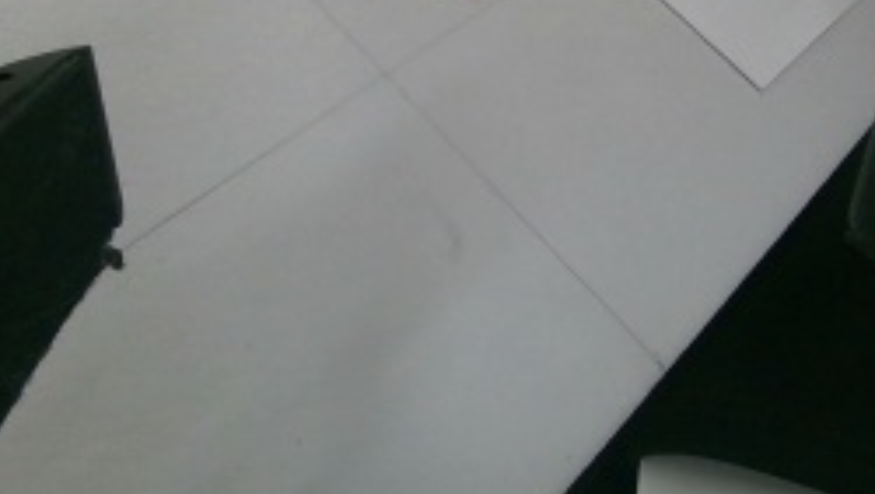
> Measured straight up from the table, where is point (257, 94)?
0.0 cm
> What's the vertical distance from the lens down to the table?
17.5 cm
